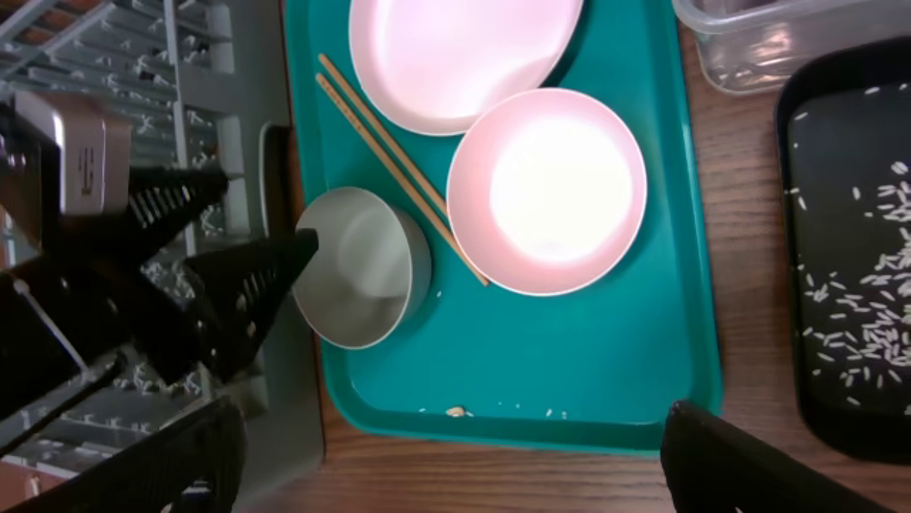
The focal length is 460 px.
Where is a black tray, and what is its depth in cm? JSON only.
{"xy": [843, 113], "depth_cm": 23.6}
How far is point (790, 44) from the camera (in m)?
0.21
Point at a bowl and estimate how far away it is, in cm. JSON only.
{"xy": [362, 284], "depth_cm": 39.3}
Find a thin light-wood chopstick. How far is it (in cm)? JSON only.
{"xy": [336, 76], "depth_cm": 39.7}
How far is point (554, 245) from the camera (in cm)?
30.7
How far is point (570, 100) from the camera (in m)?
0.28
